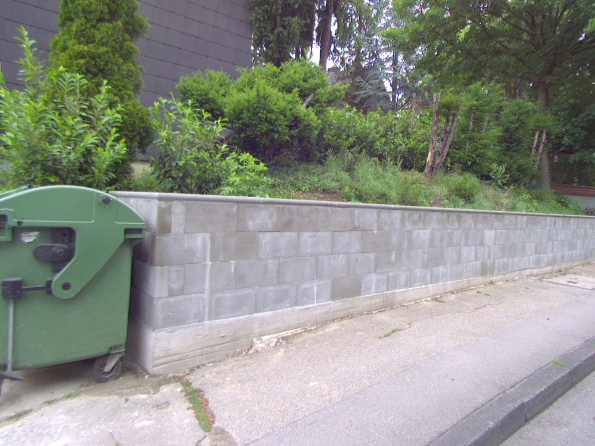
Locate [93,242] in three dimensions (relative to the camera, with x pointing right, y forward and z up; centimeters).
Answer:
(-142, 293, -13)

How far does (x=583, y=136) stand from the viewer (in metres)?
16.4

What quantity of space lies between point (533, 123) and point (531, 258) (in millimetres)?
8204

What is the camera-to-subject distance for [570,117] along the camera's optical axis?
53.9ft

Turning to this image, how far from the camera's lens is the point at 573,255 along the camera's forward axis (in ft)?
31.3

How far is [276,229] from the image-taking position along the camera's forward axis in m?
4.10

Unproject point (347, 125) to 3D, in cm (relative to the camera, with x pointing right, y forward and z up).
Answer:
(116, 964, 219)

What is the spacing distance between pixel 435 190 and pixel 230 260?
684 centimetres

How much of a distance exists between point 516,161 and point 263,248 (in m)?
11.8

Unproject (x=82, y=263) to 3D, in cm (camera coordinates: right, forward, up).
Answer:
(-147, 290, -27)

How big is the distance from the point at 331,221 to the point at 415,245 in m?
1.63

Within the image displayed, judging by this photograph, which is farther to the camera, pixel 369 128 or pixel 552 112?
pixel 552 112

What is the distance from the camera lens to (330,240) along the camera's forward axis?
456 centimetres

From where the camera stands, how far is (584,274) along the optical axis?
8.45 meters

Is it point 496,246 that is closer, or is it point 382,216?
point 382,216

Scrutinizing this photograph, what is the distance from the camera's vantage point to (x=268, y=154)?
6956mm

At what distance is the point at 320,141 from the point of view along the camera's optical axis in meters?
8.95

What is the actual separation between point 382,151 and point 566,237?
4.70 meters

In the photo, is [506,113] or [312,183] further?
[506,113]

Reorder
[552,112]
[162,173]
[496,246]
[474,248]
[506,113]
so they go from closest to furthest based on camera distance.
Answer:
1. [162,173]
2. [474,248]
3. [496,246]
4. [506,113]
5. [552,112]

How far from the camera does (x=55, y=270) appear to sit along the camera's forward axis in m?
2.87

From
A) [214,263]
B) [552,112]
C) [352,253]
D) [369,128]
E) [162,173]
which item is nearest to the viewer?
[214,263]

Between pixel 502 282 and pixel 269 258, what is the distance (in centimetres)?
485
